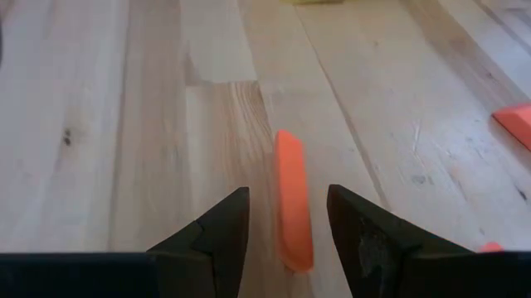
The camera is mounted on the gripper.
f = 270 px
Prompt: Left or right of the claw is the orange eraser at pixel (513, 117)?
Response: right

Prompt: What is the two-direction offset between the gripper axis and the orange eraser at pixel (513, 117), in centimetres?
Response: 13.5 centimetres to the right, 2.1 centimetres up

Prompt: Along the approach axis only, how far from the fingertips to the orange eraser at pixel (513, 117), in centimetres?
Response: 5.9 centimetres

